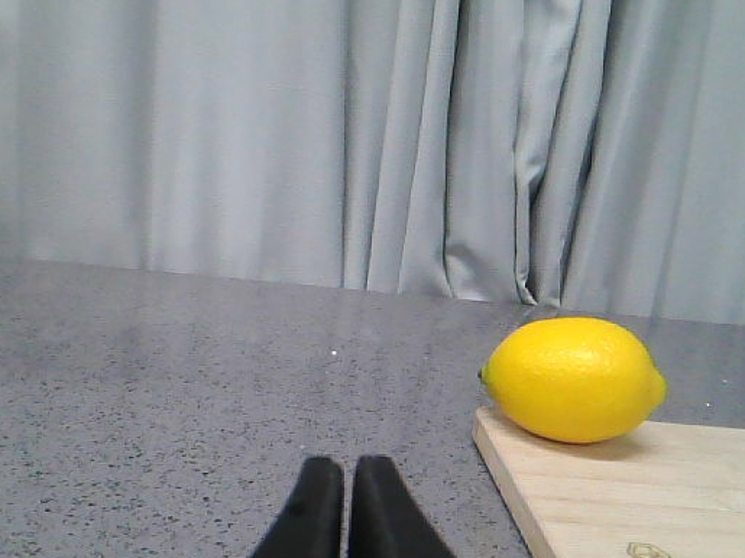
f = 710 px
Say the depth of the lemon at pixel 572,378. In camera coordinates, the lemon at pixel 572,378 has a depth of 14.0 inches.
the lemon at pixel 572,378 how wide Edge to edge, the lemon at pixel 572,378 spans 2.9 inches.
